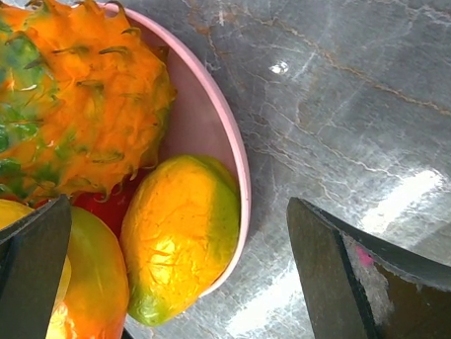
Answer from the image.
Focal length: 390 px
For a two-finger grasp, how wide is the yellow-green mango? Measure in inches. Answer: Around 2.4 inches, I'd say.
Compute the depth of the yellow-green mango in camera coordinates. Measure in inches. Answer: It's about 7.2 inches away.
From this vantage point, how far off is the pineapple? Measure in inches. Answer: The pineapple sits about 6.3 inches away.
